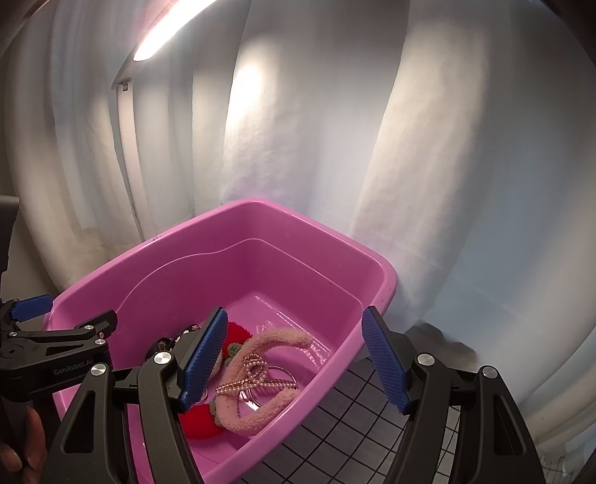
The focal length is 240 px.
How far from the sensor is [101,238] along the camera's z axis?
39.9 cm

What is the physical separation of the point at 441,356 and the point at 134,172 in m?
0.600

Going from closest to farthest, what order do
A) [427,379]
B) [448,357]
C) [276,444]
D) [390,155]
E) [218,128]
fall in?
[427,379] < [276,444] < [390,155] < [448,357] < [218,128]

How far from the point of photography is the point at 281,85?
23.1 cm

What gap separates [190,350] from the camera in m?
0.073

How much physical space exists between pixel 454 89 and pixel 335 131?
17.8 centimetres

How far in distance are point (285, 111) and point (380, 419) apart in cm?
43.5

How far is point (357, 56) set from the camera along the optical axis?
212mm

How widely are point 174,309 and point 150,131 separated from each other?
0.308 meters

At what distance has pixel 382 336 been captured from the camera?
0.298ft

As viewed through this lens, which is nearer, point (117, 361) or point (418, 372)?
point (418, 372)

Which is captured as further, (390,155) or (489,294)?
(489,294)

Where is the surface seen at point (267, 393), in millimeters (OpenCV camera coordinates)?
(-41, 205, 277)

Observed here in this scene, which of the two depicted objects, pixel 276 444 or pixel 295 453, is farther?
pixel 295 453

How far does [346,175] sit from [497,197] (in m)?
0.195

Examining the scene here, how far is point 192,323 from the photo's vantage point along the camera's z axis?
0.337m

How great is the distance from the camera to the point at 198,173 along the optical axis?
406mm

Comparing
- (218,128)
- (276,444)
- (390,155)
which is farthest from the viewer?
(218,128)

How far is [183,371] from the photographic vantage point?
0.063 m

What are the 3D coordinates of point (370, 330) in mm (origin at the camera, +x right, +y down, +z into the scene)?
(34, 41, 104)

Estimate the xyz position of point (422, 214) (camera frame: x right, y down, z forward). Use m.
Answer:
(0.109, -0.025, 0.190)

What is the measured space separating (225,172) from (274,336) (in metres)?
0.233

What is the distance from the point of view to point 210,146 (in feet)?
1.237
